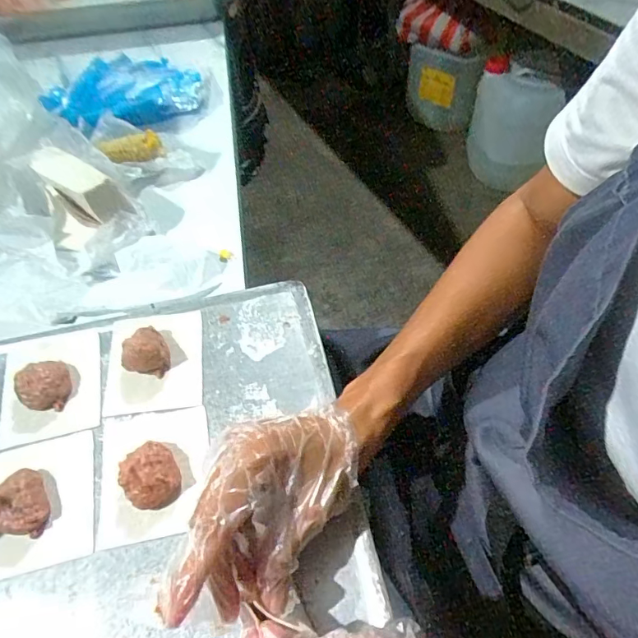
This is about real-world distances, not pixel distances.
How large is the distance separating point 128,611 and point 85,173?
13.69 inches

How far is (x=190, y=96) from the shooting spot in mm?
563

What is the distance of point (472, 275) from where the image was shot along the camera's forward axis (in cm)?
32.5

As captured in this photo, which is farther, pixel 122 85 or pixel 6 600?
pixel 122 85

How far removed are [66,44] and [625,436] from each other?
0.901 m

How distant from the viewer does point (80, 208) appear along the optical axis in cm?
41.7

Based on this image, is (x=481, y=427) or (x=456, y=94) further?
(x=456, y=94)

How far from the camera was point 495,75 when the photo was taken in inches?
54.45

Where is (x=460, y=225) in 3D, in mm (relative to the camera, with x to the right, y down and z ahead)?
(453, -298, 1478)

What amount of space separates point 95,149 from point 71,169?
2.48 inches

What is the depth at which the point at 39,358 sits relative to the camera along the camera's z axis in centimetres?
37.1

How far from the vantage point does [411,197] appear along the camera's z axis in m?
1.533

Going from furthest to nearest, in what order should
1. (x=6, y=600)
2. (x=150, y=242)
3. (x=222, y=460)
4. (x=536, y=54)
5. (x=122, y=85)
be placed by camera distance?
(x=536, y=54), (x=122, y=85), (x=150, y=242), (x=6, y=600), (x=222, y=460)

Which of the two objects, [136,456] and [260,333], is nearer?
[136,456]

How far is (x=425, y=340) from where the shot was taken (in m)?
0.305

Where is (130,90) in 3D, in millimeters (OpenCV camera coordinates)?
(-223, -271, 548)

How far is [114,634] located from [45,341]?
226 mm

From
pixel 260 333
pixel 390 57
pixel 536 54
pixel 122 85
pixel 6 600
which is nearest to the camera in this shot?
pixel 6 600

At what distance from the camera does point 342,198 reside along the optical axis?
1.470m

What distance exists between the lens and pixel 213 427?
33.3 centimetres

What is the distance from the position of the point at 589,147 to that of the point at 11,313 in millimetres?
446

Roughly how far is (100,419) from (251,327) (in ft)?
0.428

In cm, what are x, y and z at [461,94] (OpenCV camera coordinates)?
(49.8, -78.3, 161.7)
